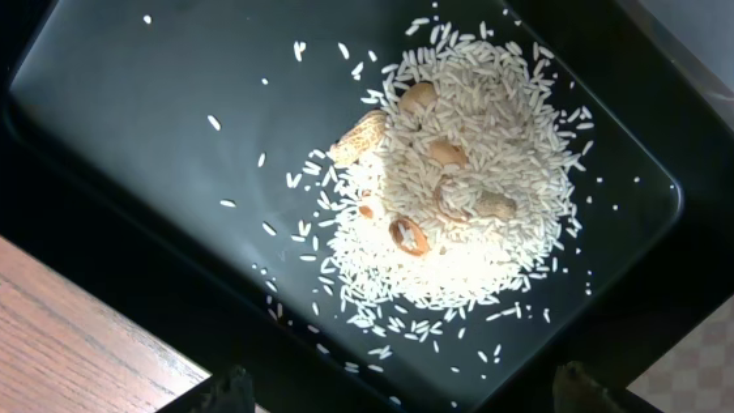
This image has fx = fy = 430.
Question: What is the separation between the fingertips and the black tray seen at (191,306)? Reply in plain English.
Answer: The gap from the gripper tips to the black tray seen at (191,306) is around 4.6 in.

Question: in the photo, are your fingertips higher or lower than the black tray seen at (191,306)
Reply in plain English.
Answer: In the photo, the fingertips appear lower than the black tray seen at (191,306).

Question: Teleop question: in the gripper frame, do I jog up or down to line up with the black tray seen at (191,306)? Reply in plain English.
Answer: In the gripper's own frame, the vertical direction toward the black tray seen at (191,306) is down.

